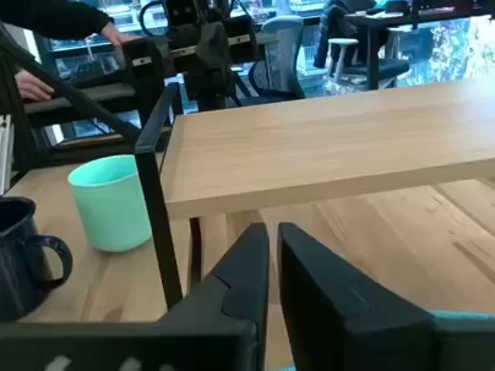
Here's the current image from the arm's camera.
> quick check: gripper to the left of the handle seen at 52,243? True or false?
false
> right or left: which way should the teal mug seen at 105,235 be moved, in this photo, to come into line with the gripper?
right
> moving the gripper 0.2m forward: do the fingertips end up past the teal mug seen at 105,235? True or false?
false
